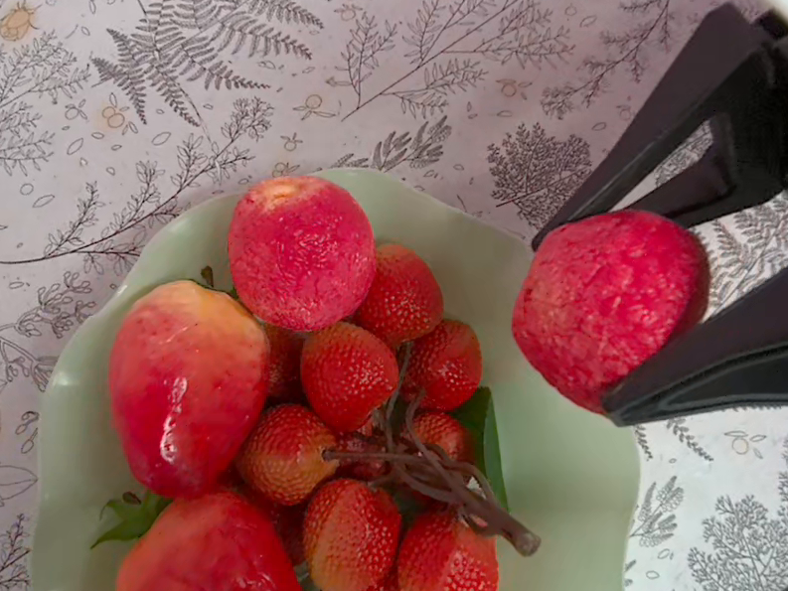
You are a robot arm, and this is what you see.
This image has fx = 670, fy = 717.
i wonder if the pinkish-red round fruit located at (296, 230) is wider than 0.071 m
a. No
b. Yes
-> a
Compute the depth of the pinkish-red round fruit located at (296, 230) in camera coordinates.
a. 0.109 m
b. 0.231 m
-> b
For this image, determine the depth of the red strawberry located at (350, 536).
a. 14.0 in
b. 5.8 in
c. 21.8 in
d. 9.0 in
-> d
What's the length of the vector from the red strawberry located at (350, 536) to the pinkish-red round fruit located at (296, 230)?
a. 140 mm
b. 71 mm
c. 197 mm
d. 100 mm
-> d
